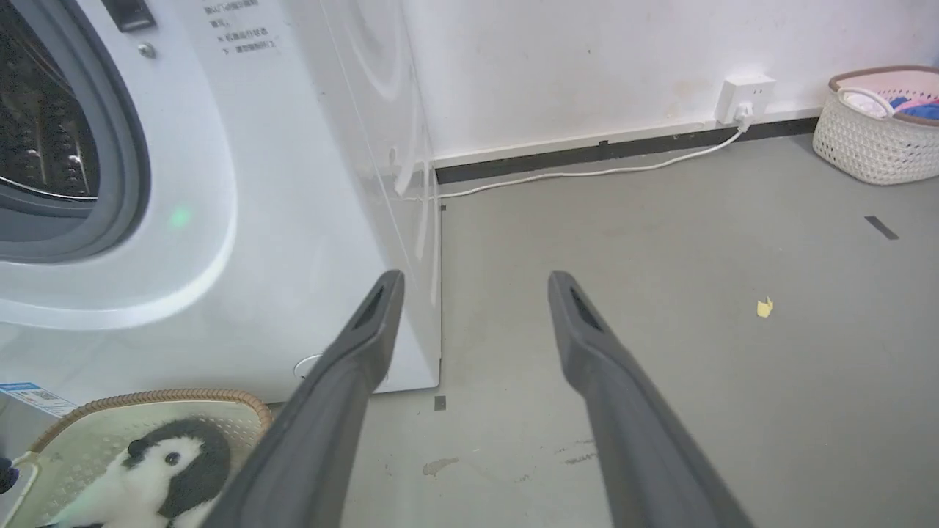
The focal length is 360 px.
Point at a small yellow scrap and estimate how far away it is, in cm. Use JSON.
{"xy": [764, 306], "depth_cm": 54.1}
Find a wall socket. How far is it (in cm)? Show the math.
Location: (748, 89)
Opposite edges: (720, 92), (766, 106)
Apparent size = √((766 − 720)² + (106 − 92)²) = 48 px
Actual size ≈ 10.3 cm
Depth = focal length × actual size / apparent size = 360 × 10.3 / 48 = 77.3 cm
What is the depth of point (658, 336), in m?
0.53
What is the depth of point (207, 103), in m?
0.23
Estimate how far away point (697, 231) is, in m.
0.66
